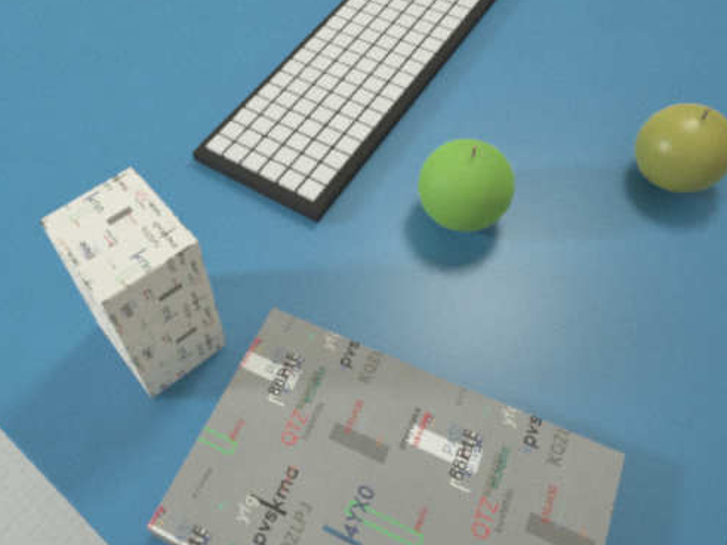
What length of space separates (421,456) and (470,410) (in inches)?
1.77

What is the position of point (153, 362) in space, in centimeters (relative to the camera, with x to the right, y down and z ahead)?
(-13.7, 5.9, 44.6)

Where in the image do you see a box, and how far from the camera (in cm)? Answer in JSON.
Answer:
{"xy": [139, 277], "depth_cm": 37.6}

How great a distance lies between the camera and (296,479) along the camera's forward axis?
17.20 inches

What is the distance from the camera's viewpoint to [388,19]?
678 millimetres

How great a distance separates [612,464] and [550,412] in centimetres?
5.0

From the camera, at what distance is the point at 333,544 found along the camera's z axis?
419 mm

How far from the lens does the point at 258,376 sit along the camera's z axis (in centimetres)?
47.1

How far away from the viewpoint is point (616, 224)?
1.881ft

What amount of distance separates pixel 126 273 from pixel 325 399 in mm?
161

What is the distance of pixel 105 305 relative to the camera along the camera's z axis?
370 mm

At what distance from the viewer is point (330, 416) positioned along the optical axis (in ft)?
1.507

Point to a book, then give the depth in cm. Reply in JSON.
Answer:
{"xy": [394, 505], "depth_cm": 43.2}

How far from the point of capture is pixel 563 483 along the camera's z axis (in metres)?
0.445

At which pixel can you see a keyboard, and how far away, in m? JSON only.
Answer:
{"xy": [363, 67], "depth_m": 0.640}

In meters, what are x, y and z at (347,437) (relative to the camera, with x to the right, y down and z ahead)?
(-0.011, 0.105, 0.453)
